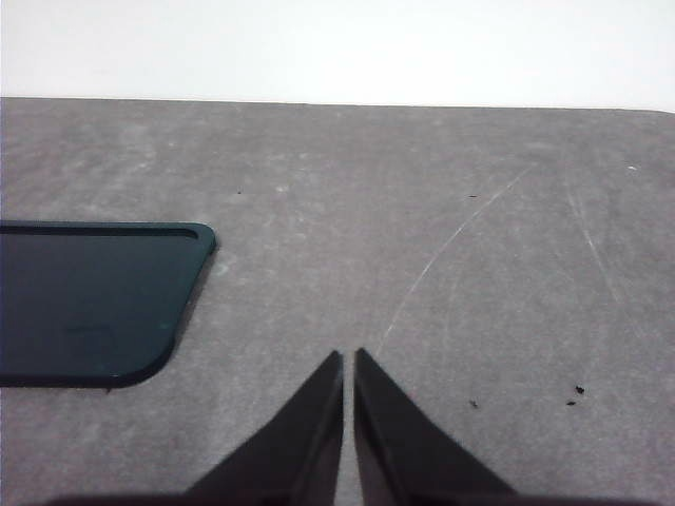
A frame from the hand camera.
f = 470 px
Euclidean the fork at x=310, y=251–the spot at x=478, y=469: No fork visible
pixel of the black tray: x=90, y=300
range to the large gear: No large gear in view
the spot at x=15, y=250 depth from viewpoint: 359 mm
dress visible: No
